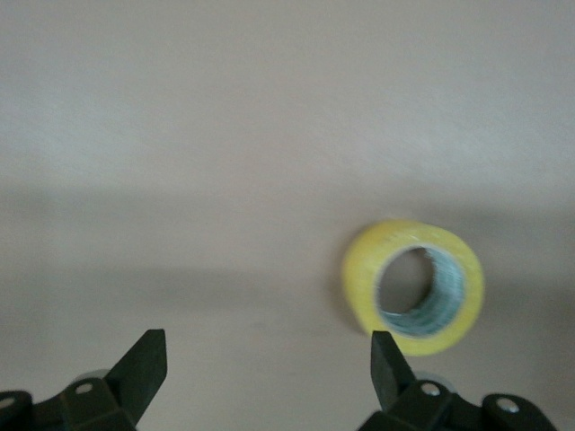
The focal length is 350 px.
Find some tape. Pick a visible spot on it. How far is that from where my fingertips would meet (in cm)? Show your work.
Where the fingertips would meet: at (268, 350), depth ~ 16.4 cm
Tape: at (437, 322), depth ~ 30.6 cm
Forward = object depth - fingertip depth = 30.6 - 16.4 = 14.2 cm
Right of the fingertips ~ 14.1 cm
Down from the fingertips ~ 2.9 cm
Straight-line distance = sqrt(forward**2 + right**2 + down**2) = sqrt(14.2**2 + 14.1**2 + 2.9**2) = 20.2 cm
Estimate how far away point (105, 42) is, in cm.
29.0
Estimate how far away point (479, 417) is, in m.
0.098
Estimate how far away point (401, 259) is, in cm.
33.0
